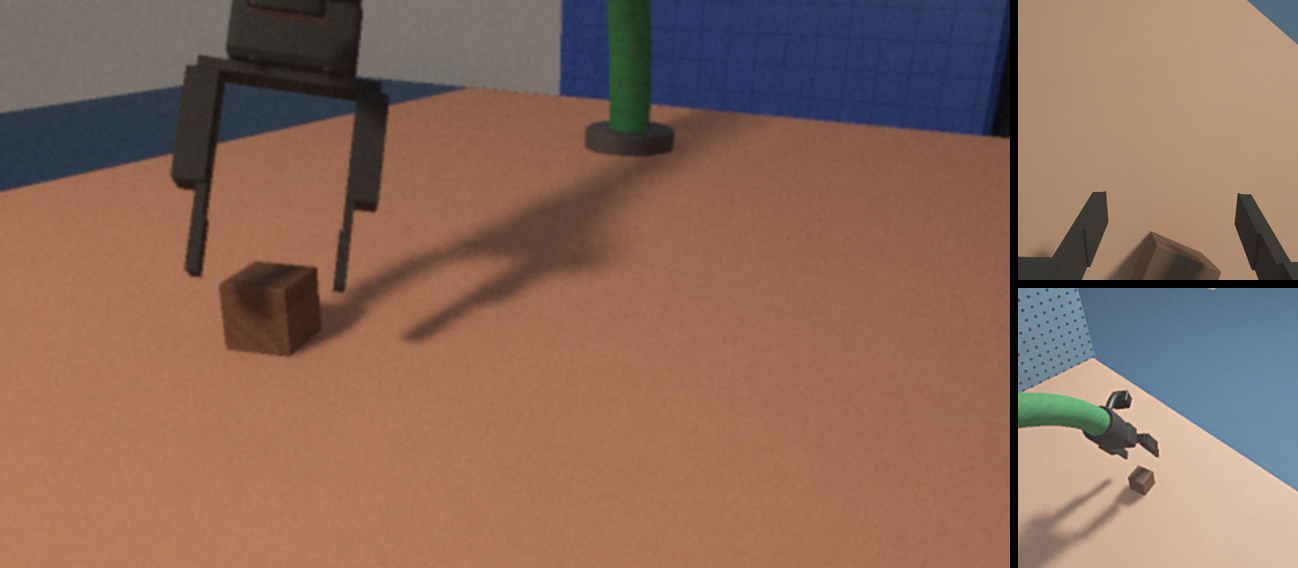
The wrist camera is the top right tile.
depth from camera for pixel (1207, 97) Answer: It's about 17.6cm away.
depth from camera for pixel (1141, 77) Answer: It's about 17.4cm away.
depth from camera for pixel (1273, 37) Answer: It's about 19.2cm away.
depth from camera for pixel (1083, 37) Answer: It's about 17.4cm away.
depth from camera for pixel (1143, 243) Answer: It's about 15.4cm away.
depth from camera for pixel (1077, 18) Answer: It's about 17.6cm away.
